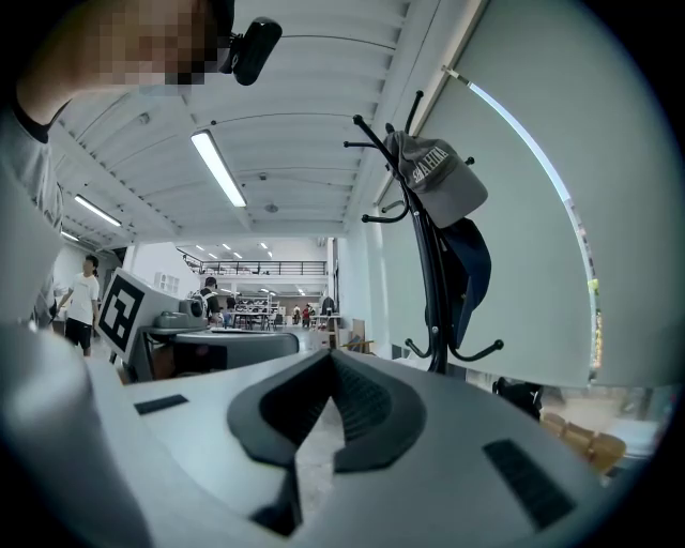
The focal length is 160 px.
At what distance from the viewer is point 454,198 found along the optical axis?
0.226 m

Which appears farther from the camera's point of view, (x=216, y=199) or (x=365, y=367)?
(x=216, y=199)

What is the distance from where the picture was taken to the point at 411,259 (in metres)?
1.388

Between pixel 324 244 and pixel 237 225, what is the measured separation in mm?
1821

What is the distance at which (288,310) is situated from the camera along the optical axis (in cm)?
332.4

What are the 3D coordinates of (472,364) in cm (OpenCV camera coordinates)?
(74.0, 50.4, 67.0)

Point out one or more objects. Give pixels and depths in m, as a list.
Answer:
- coat rack (431, 267): 0.296 m

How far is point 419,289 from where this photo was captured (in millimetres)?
1272

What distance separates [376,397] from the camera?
0.066 meters

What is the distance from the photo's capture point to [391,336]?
1705 mm

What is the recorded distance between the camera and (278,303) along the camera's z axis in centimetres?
335.4

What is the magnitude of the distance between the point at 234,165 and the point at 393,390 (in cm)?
245.8

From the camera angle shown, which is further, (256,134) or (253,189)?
(253,189)

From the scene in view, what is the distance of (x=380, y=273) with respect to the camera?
6.168ft

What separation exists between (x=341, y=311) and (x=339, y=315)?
0.098 metres

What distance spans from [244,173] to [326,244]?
2090 millimetres

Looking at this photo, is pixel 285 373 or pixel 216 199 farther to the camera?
pixel 216 199

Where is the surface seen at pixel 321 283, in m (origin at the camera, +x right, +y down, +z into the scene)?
(-0.351, 0.210, 3.361)
